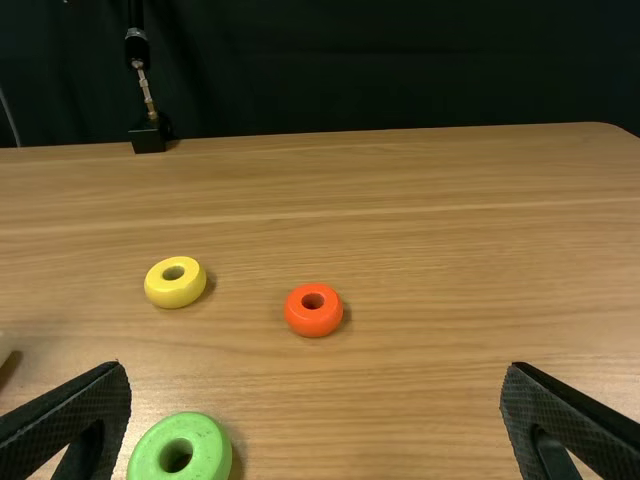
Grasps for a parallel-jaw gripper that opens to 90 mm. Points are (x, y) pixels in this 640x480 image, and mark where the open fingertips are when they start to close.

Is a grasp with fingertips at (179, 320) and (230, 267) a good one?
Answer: No

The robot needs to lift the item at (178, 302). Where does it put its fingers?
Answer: [[135, 303], [219, 274]]

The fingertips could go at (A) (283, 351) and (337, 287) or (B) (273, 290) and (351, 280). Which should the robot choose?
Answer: A

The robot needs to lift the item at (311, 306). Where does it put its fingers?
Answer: [[271, 319], [357, 314]]

